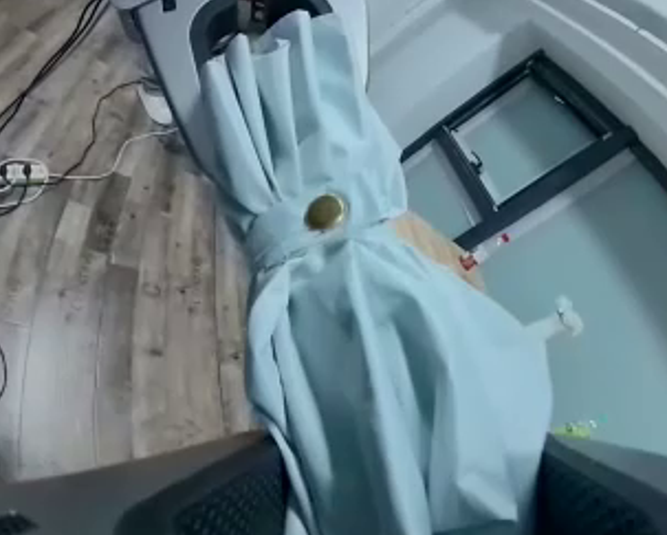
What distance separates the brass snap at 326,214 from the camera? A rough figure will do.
104 mm
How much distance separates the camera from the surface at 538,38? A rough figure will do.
1632 mm
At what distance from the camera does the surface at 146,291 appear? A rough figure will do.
1124 mm
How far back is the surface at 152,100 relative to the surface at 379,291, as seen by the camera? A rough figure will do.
1472 mm
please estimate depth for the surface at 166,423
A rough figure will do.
931 mm
